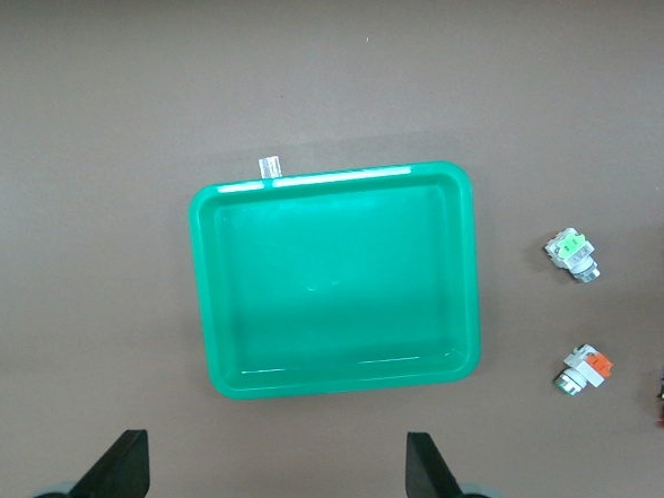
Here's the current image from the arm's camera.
- fingertip advance needed to reach the green tray at x=337, y=277: 15 in
- alignment offset from the tool axis to the green tray at x=337, y=277: right 2 in, up 1 in
